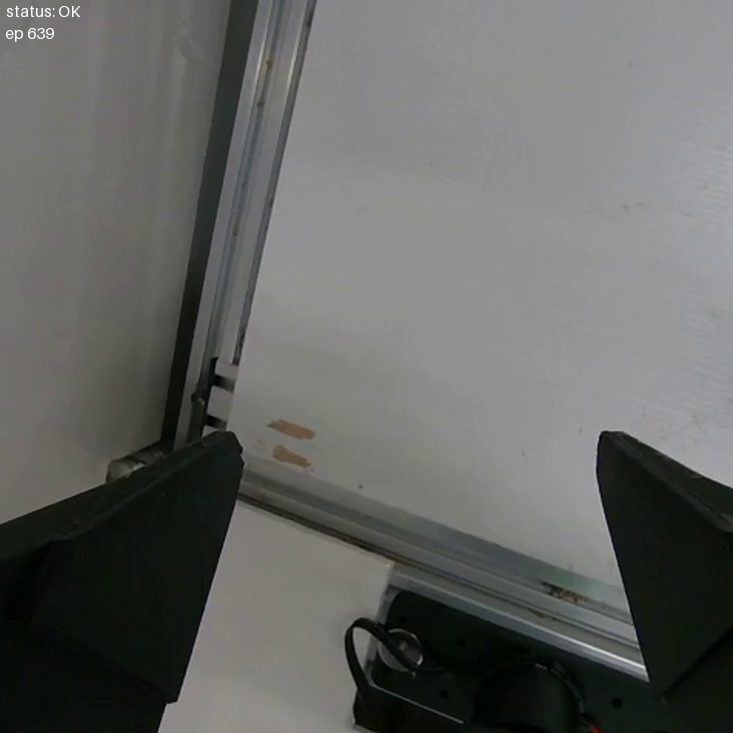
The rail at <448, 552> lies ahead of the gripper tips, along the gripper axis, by 2.8 inches.
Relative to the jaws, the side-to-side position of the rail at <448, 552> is 0.5 inches to the right.
